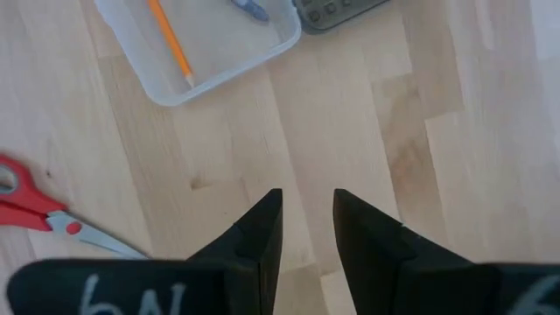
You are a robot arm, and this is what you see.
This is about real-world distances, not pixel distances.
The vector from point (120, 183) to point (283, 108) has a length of 159 millimeters.
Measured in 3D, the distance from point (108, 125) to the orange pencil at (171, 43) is 90 millimeters.
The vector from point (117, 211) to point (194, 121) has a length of 103 millimeters.
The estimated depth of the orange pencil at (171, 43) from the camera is 247 millimeters.
